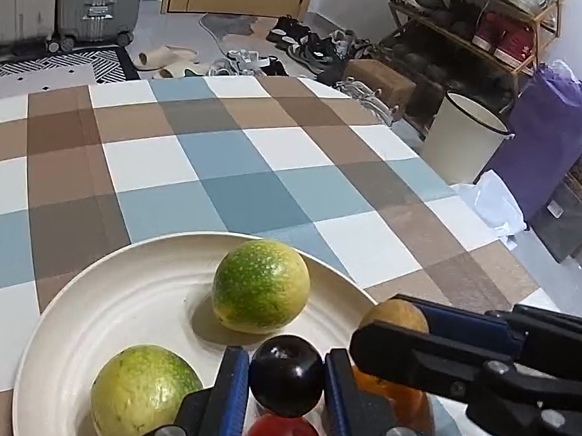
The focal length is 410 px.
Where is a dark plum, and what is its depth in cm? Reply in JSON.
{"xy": [287, 376], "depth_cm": 11.8}
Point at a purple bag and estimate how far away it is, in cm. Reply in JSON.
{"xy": [555, 132], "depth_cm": 104.8}
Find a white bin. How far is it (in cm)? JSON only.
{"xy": [468, 139], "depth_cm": 114.0}
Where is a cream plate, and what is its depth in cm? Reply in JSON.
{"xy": [112, 316], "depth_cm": 19.5}
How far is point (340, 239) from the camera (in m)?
0.30
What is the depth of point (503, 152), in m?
1.23
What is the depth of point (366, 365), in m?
0.13
